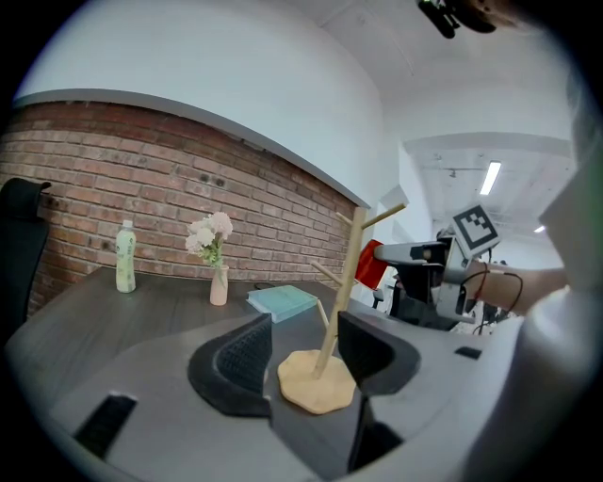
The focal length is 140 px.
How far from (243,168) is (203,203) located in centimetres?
24.9

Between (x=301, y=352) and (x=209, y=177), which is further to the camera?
(x=209, y=177)

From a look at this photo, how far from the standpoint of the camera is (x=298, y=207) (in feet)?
2.75

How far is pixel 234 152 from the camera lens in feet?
1.89

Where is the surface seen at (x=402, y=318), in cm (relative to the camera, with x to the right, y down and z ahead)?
(60.0, 46.4, 68.1)

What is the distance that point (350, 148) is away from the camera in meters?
0.86

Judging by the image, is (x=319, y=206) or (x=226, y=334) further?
(x=319, y=206)

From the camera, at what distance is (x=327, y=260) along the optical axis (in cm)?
105.4

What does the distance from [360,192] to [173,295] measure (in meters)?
1.19

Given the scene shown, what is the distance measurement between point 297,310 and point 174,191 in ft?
2.26

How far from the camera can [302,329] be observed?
0.40m

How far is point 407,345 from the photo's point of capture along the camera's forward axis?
4.9cm

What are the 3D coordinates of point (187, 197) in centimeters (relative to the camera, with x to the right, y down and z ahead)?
(-48.1, -18.5, 49.2)

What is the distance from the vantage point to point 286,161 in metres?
0.75

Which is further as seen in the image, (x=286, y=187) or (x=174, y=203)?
(x=286, y=187)

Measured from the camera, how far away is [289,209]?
2.642 ft

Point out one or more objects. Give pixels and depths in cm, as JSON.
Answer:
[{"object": "mug tree", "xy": [347, 273], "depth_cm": 21.5}]

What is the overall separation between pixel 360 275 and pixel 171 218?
0.69 m
